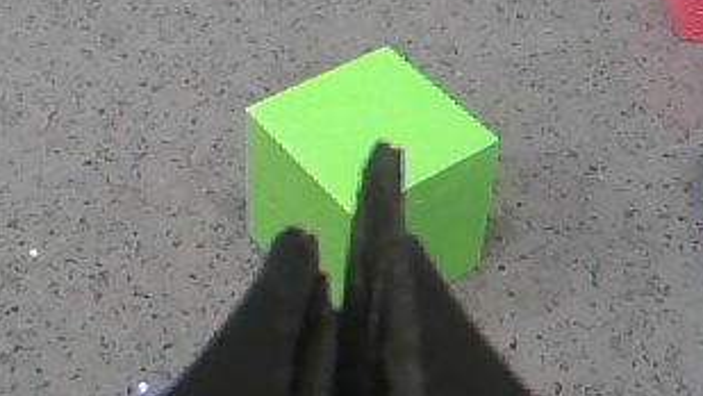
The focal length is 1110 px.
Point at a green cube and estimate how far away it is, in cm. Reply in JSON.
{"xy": [315, 133], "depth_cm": 35.7}
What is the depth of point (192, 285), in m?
0.384
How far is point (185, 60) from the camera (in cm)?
47.7
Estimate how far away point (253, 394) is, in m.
0.085
